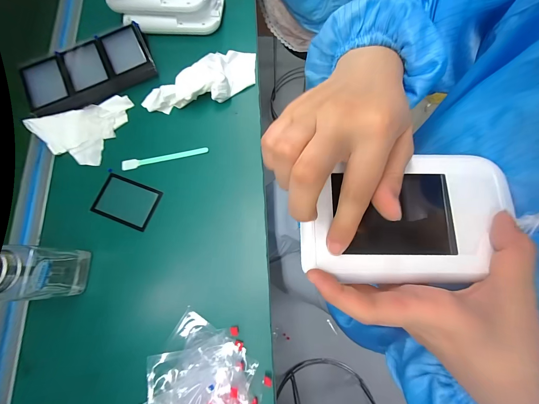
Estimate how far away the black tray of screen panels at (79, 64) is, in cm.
38.1
